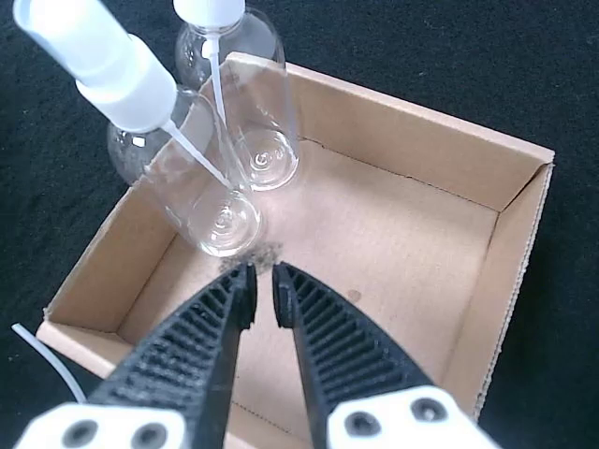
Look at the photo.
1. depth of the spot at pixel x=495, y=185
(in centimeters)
19.2 centimeters
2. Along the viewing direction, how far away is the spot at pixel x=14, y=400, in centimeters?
20.5 centimeters
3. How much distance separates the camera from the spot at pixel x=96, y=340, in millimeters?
179 millimeters
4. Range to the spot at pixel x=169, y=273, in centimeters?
21.8 centimeters
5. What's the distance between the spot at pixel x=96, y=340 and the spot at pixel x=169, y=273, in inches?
1.9 inches
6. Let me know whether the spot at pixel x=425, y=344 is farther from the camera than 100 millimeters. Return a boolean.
true
